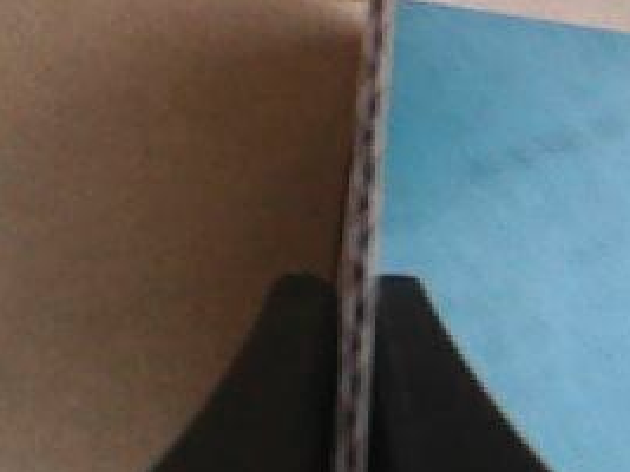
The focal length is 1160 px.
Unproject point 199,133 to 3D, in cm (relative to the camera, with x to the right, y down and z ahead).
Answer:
(-1.7, -1.5, 16.7)

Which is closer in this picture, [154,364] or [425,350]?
[425,350]

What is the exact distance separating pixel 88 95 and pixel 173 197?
0.02 meters

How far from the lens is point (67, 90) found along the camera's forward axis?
16.2cm

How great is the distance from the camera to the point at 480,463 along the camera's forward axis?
0.09m

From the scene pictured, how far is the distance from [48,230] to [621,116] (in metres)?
0.09

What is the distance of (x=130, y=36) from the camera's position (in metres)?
0.16

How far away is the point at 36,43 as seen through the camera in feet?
0.52

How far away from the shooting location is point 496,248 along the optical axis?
0.577 feet

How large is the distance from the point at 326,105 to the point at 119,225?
34mm

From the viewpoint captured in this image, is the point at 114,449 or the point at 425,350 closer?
the point at 425,350

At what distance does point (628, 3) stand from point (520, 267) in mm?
43

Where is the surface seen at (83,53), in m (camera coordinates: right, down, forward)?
(-0.032, -0.025, 0.161)

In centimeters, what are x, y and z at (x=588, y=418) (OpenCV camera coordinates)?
(4.2, 2.8, 18.6)

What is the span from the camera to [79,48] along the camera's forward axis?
16.1cm

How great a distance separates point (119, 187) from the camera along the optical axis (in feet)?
0.55

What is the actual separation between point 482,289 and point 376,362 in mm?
79

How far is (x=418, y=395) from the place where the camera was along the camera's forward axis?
9.6 centimetres

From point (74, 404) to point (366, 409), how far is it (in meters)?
0.09

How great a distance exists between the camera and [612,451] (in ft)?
0.62
